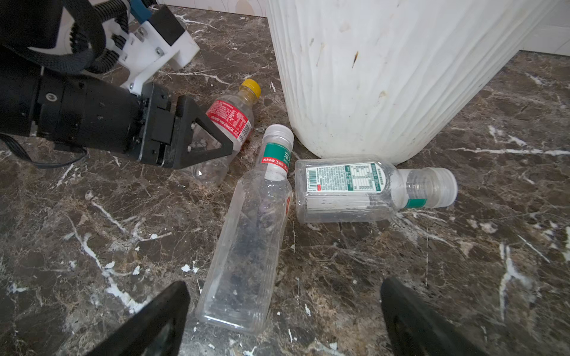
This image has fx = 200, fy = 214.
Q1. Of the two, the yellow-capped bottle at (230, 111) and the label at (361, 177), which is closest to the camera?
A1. The label.

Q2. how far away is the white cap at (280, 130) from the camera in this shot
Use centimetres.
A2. ~25.0cm.

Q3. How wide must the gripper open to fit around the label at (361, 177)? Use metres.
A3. ~0.027m.

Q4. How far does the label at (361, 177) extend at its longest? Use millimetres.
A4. ~76mm.

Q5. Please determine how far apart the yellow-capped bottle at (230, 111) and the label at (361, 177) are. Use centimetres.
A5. ~17.2cm.

